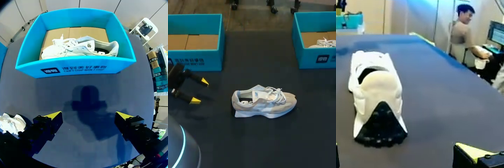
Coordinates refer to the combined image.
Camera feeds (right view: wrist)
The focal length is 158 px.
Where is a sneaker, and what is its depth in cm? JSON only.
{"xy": [374, 91], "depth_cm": 21.9}
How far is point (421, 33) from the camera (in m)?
2.32
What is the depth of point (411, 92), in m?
0.41
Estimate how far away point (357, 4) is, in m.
2.19
